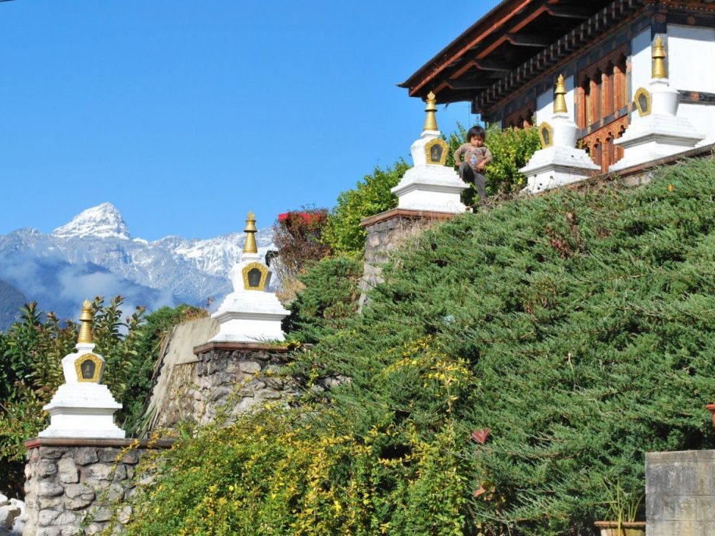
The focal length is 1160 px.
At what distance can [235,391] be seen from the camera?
12497mm

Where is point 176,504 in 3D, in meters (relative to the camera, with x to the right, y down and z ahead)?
(-1.62, 2.12, 10.39)

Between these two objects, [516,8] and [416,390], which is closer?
[416,390]

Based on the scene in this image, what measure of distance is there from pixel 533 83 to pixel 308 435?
467 inches

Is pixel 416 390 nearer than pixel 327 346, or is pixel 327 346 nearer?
pixel 416 390

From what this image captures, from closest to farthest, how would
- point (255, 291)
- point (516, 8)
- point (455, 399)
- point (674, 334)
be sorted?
point (674, 334) → point (455, 399) → point (255, 291) → point (516, 8)

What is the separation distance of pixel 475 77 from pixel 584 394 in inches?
570

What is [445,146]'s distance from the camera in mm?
14003

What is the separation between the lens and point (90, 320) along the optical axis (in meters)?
14.7

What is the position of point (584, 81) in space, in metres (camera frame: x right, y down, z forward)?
(3.76, -3.08, 19.17)

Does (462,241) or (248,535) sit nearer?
(248,535)

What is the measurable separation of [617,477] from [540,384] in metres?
1.12

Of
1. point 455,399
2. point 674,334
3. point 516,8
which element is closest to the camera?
point 674,334

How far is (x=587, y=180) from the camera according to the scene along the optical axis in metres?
11.5

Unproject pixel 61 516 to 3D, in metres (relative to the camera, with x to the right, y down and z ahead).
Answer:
(-3.30, 2.77, 12.92)

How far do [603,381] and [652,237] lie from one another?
1.43 m

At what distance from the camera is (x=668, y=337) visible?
8.36 meters

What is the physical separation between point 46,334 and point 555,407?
1140cm

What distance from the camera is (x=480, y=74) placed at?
2202 centimetres

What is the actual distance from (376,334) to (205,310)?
8420 mm

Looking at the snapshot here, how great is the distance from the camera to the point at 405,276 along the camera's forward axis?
12197mm

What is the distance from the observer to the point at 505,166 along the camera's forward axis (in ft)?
57.2

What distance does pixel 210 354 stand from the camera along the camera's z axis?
13605 mm
